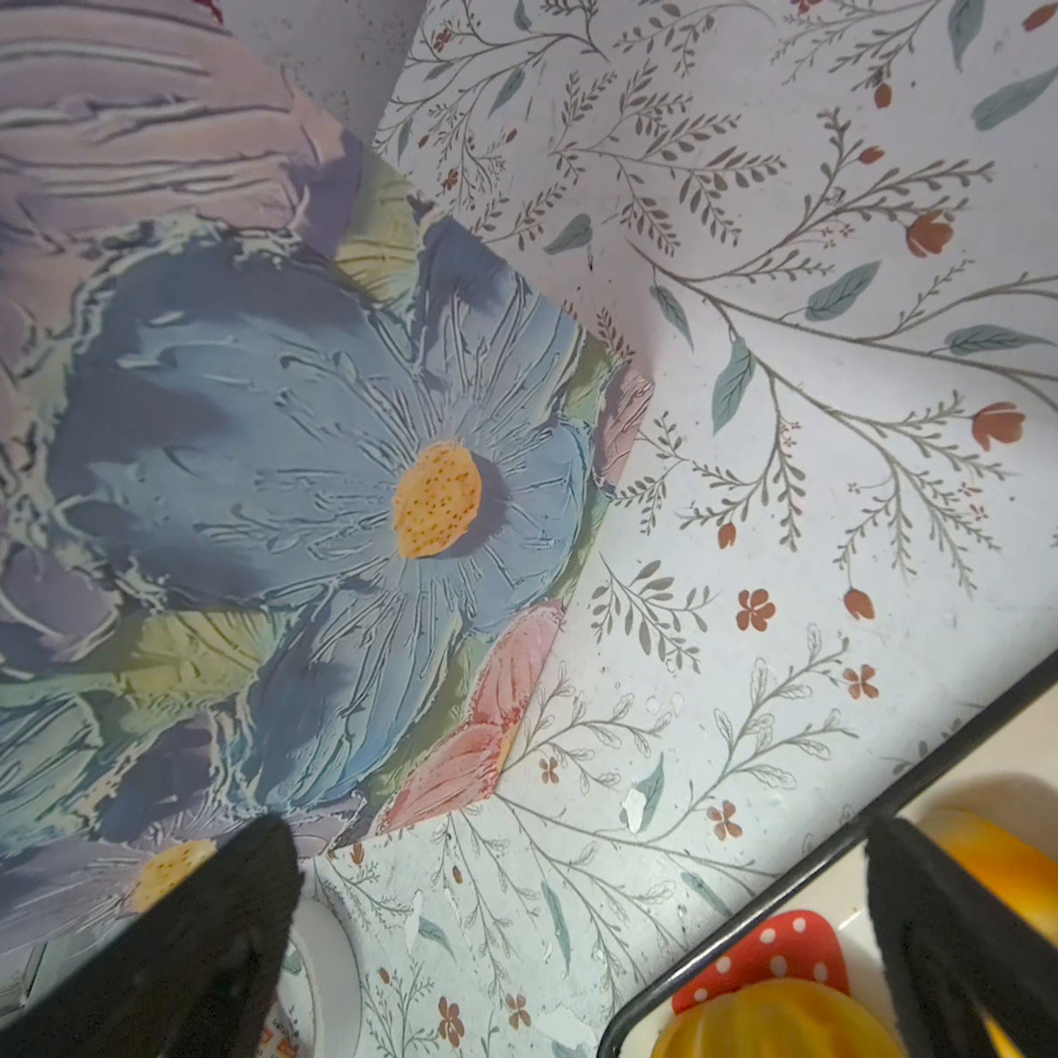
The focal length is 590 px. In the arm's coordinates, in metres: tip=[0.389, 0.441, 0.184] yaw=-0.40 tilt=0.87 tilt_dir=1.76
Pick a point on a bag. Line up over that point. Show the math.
Bag: at (201, 441)
Where the gripper would land: (819, 748)
Gap right in the image ≈ -0.078 m
Gap up in the image ≈ 0.071 m
Image right, in the arm's axes = (cos(yaw), sin(yaw)) = (cos(-0.40), sin(-0.40)) = (0.921, -0.389)
Image up, in the arm's axes = (-sin(yaw), cos(yaw)) = (0.389, 0.921)
Move = gap right · image right + gap up · image up = -0.078 · (0.921, -0.389) + 0.071 · (0.389, 0.921) = (-0.044, 0.096) m
Goal = tip + move = (0.389, 0.441) + (-0.044, 0.096) = (0.345, 0.537) m
Length of the move = √((-0.044)² + 0.096²) = 0.106 m
Lined up to begin with (within 0.02 m)? 0.106 ≥ 0.02, so no
